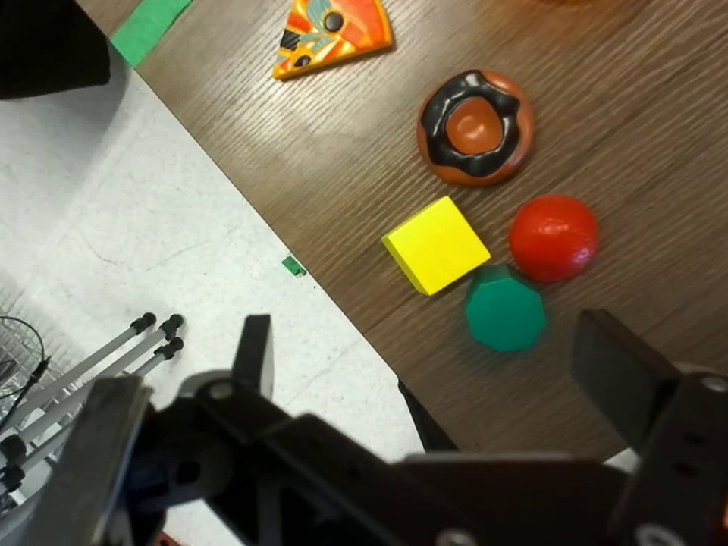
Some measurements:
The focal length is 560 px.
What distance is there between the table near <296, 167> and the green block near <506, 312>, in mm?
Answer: ~147 millimeters
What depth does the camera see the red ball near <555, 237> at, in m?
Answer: ~0.274 meters
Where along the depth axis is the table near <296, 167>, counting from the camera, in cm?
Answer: ~33.4 centimeters
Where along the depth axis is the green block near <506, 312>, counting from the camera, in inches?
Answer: ~11.1 inches
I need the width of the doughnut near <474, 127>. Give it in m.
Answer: ~0.058 meters
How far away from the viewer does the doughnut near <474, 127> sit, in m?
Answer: ~0.283 meters
